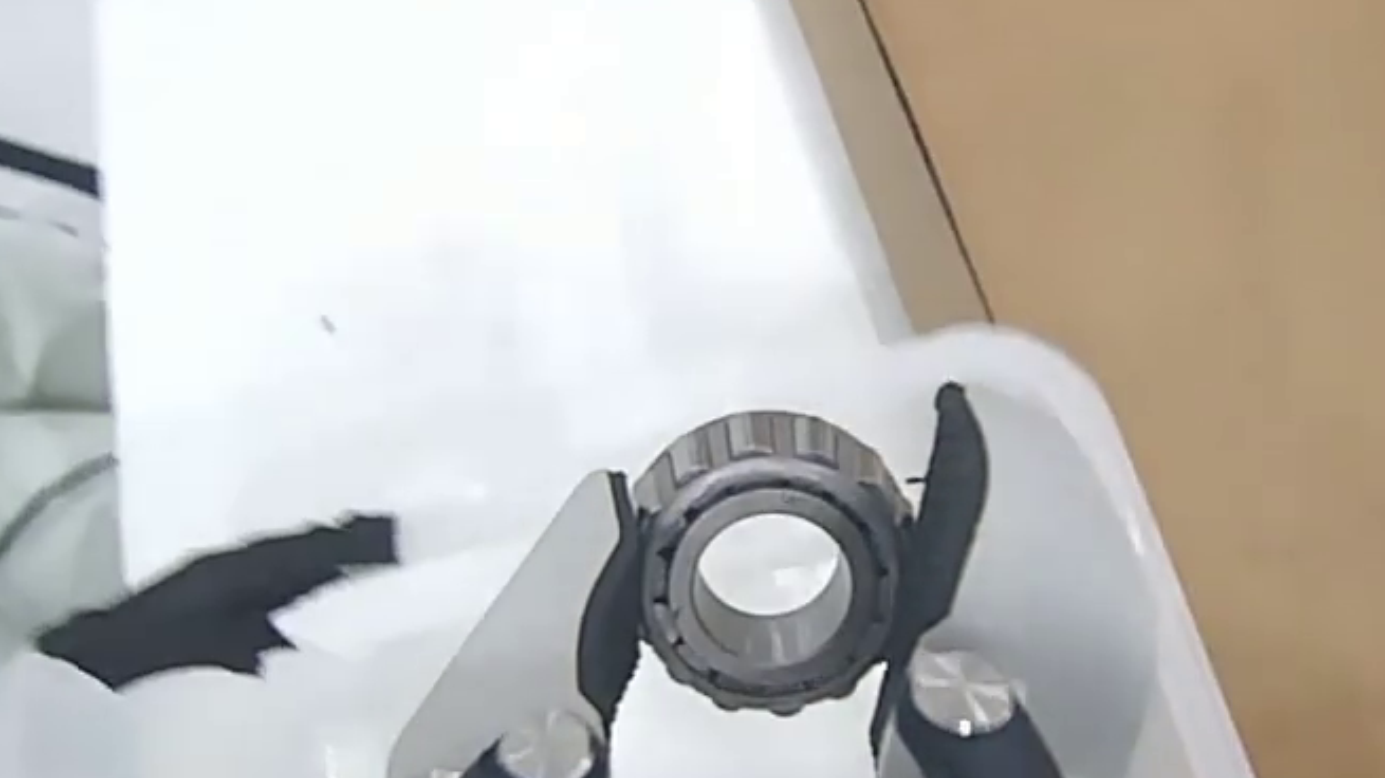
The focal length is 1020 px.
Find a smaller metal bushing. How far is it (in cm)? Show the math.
Position in the image: (741, 468)
Edges: (770, 411), (770, 709)
Span in the image = 709 - 411 = 298 px
Actual span ≈ 3.7 cm
Depth = focal length × actual span / span in the image = 1020 × 3.7 / 298 = 12.7 cm
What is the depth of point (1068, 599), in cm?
9.4
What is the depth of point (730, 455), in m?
0.121
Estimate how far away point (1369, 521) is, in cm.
22.8
